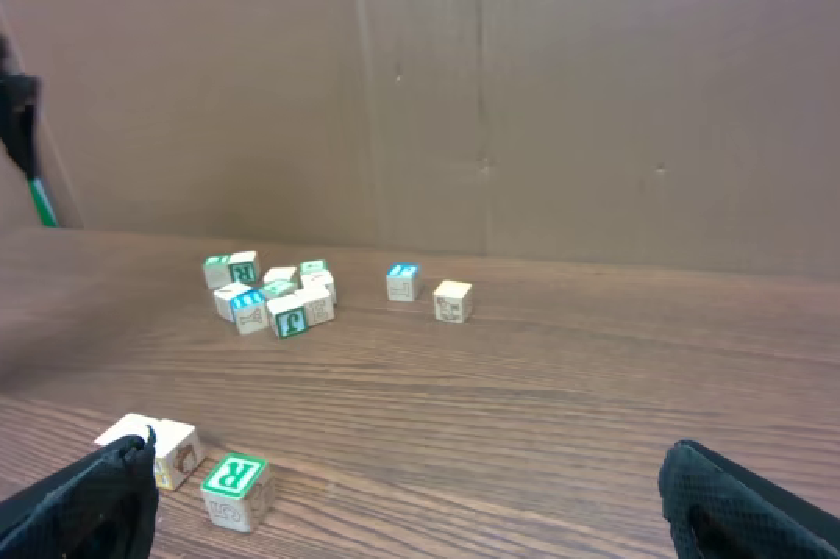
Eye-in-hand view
(1) When the green-faced cube at <239, 486> is moved to the letter cube at <453, 294>, is the motion up or down in the image?
Solution: up
(2) To bring the letter cube at <453, 294> to the green-faced cube at <239, 486>, is the motion to the right or to the left in the image?
Solution: left
(3) If the robot picked up the letter cube at <453, 294> and set it down at the green-faced cube at <239, 486>, would the object move farther from the camera or closer to the camera?
Solution: closer
